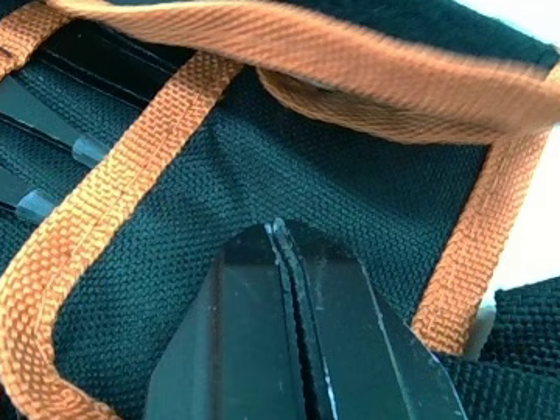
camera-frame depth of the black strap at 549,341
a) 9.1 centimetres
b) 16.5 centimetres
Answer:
a
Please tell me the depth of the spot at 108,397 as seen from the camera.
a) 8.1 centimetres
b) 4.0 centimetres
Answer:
a
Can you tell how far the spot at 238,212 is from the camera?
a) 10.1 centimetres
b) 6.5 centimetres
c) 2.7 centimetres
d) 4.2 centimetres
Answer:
a
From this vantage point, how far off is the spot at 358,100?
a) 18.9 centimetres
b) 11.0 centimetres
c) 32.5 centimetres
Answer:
b
